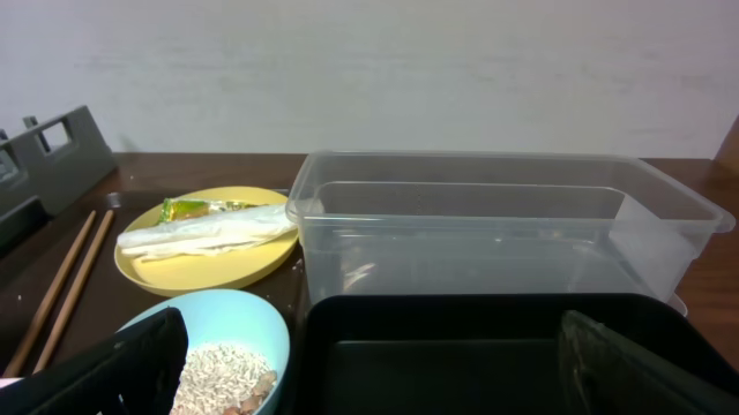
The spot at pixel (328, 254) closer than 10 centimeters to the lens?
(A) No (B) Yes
(A)
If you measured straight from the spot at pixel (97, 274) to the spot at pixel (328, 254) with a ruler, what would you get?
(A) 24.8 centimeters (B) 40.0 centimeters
(A)
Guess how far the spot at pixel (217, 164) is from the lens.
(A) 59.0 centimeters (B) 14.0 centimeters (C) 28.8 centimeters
(A)
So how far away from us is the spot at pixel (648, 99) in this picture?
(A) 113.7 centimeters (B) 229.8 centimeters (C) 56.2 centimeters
(C)
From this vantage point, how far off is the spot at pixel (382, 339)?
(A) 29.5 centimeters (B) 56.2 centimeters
(A)
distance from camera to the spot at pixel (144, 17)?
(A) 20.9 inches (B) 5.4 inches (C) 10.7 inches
(A)
